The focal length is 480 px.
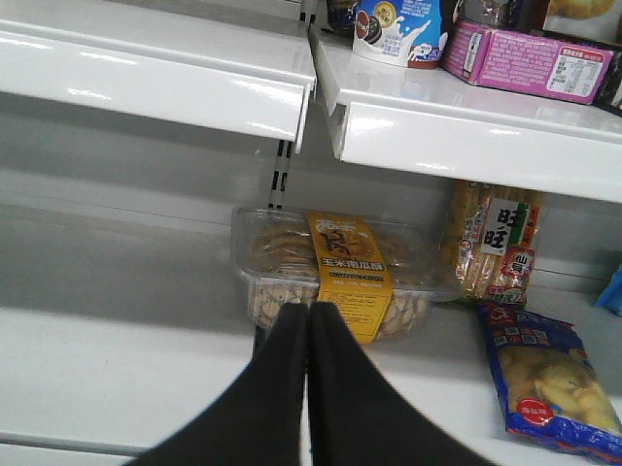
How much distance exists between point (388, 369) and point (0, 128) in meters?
0.543

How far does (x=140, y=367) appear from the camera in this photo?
44.4 cm

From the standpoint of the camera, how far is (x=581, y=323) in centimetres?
64.4

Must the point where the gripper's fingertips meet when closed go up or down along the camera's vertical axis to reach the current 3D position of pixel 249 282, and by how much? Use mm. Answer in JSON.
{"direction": "down", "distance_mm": 32}

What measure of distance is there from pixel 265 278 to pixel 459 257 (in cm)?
27.5

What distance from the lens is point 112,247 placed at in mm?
605

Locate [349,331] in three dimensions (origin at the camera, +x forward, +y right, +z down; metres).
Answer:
(0.102, 0.008, 0.024)

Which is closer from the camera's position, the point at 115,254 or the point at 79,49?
the point at 79,49

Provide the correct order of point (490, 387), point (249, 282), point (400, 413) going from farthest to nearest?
point (490, 387), point (249, 282), point (400, 413)

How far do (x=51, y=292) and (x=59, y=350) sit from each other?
0.302ft

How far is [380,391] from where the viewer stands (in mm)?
78

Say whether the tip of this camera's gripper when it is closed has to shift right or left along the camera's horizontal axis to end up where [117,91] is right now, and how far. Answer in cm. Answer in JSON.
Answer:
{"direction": "left", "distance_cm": 9.6}

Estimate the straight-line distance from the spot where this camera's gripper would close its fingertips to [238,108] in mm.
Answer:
155

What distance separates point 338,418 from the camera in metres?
0.070

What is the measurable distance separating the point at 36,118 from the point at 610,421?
2.291ft

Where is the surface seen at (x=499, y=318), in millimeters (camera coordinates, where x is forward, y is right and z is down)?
(566, 220, 119)

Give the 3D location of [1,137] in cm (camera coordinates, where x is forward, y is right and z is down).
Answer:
(60.2, -38.4, -10.0)

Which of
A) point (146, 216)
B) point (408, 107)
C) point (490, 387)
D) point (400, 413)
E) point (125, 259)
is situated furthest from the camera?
point (146, 216)

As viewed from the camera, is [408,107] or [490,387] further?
[490,387]

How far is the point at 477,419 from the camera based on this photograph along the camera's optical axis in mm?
460

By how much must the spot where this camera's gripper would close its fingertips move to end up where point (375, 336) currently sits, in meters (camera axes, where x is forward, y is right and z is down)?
(0.389, 0.068, 0.096)

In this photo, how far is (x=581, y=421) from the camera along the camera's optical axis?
0.432 metres

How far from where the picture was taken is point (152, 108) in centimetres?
24.1

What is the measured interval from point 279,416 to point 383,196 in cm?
59.4

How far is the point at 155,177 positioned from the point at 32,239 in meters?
0.162

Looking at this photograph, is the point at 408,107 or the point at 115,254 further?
the point at 115,254

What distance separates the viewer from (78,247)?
23.34 inches
